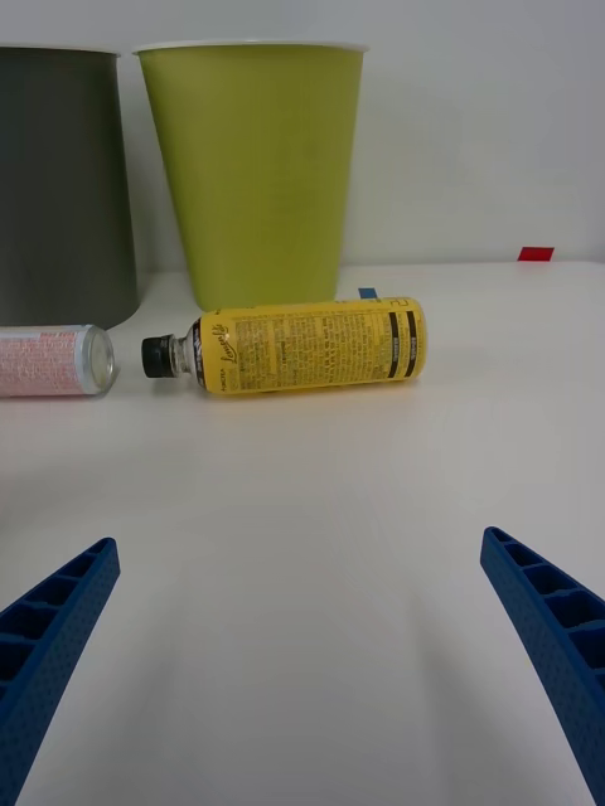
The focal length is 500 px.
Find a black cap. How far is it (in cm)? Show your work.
Location: (156, 358)
Endpoints: (156, 338), (157, 377)
Size in the image = √((157 - 156)² + (377 - 338)²) = 39 px
Real size ≈ 2.8 cm
Depth = focal length × real size / size in the image = 500 × 2.8 / 39 = 35.9 cm
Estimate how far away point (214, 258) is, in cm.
46.7
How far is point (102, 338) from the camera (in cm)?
37.5
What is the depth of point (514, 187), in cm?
59.0
